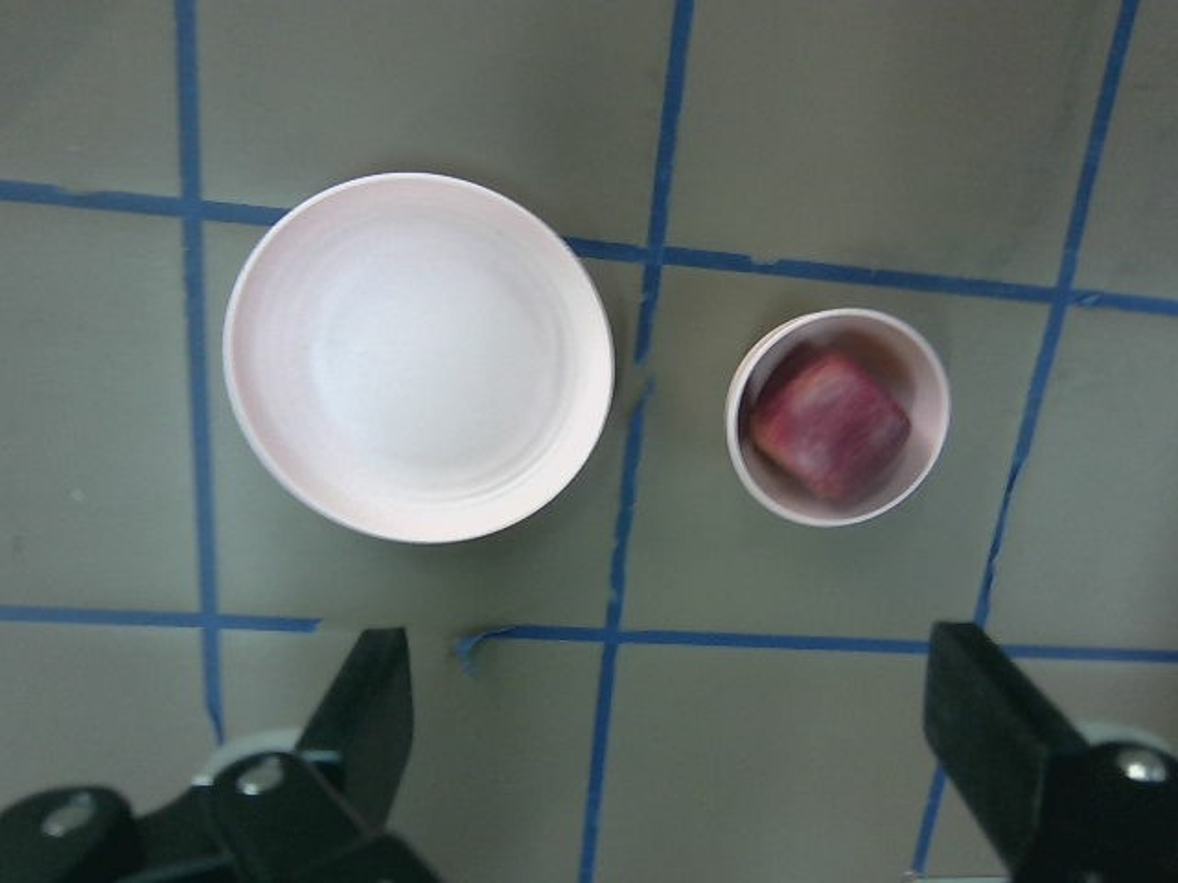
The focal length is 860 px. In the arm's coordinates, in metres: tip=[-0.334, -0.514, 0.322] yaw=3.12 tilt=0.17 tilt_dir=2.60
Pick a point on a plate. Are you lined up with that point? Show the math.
Plate: at (418, 350)
Spot straight below the gripper: (551, 342)
Error right in the image ≈ -0.071 m
Error up in the image ≈ -0.003 m
Image right, in the arm's axes = (cos(yaw), sin(yaw)) = (cos(3.12), sin(3.12)) = (-1.000, 0.022)
Image up, in the arm's axes = (-sin(yaw), cos(yaw)) = (-0.022, -1.000)
Move = error right * image right + error up * image up = -0.071 * (-1.000, 0.022) + (-0.003) * (-0.022, -1.000) = (0.071, 0.001) m
New position = tip + move = (-0.334, -0.514) + (0.071, 0.001) = (-0.263, -0.513) m
Length of the move = sqrt(0.071^2 + 0.001^2) = 0.071 m
Lined up (within 0.02 m)? 0.071 >= 0.02, so no
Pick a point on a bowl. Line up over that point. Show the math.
Bowl: at (886, 344)
Spot straight below the gripper: (551, 342)
Error right in the image ≈ 0.180 m
Error up in the image ≈ -0.004 m
Image right, in the arm's axes = (cos(yaw), sin(yaw)) = (cos(3.12), sin(3.12)) = (-1.000, 0.022)
Image up, in the arm's axes = (-sin(yaw), cos(yaw)) = (-0.022, -1.000)
Move = error right * image right + error up * image up = 0.180 * (-1.000, 0.022) + (-0.004) * (-0.022, -1.000) = (-0.180, 0.008) m
New position = tip + move = (-0.334, -0.514) + (-0.180, 0.008) = (-0.514, -0.506) m
Length of the move = sqrt((-0.180)^2 + 0.008^2) = 0.180 m
Already lined up (within 0.02 m)? 0.180 >= 0.02, so no
